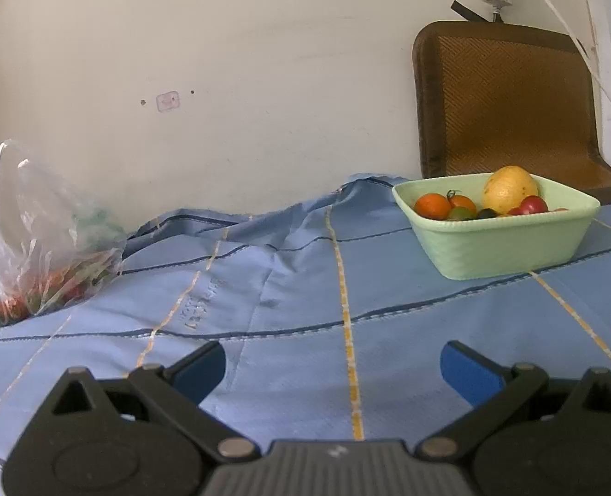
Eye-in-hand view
**Question:** Checking: how far is the surface at 425,131 from my camera right now in meters? Use a full sentence.
**Answer:** The distance between the lens and the surface at 425,131 is 0.439 metres.

**Question:** What's the distance to the surface at 350,255 from the camera position in meters? Use a full sentence.
**Answer:** The scene depth at the surface at 350,255 is 0.333 metres.

**Question:** Can you estimate how far the surface at 425,131 is from the surface at 329,428 in meters? Use a full sentence.
**Answer:** The distance separating the surface at 329,428 and the surface at 425,131 is roughly 0.414 metres.

